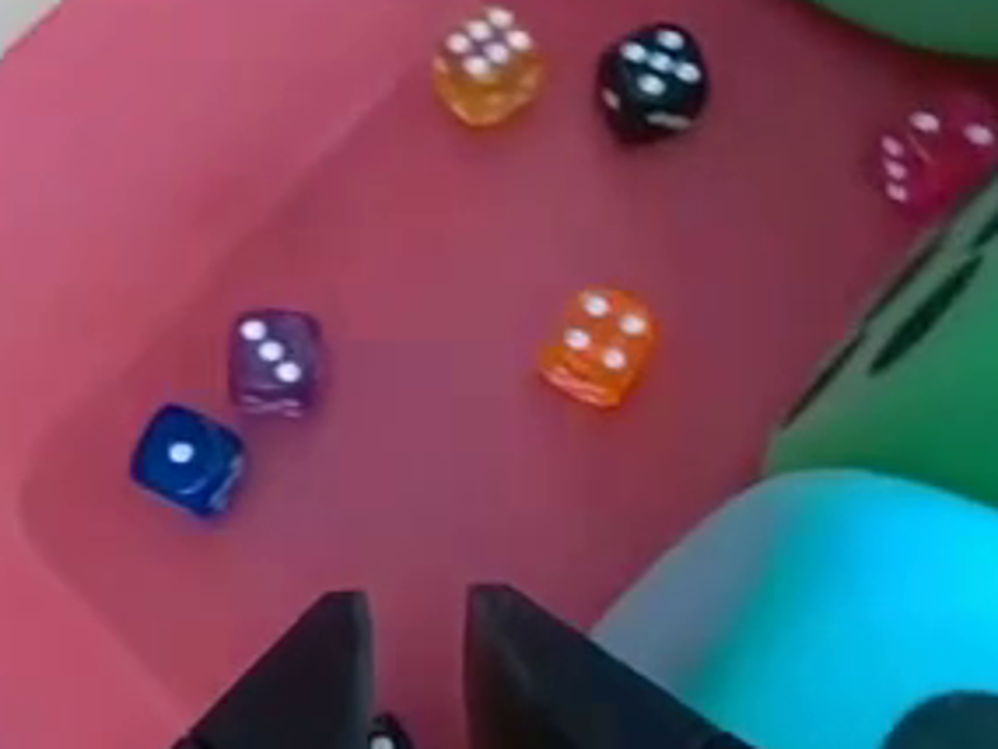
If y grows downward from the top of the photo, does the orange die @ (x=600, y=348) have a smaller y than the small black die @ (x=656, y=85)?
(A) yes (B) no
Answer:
B
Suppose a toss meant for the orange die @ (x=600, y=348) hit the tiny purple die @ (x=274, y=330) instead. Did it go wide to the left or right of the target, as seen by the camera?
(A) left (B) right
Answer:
A
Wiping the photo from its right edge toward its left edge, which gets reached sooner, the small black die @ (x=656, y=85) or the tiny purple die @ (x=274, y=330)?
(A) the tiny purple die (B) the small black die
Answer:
B
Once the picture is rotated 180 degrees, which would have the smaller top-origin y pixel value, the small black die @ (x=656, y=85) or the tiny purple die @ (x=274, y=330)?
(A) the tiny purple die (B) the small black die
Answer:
A
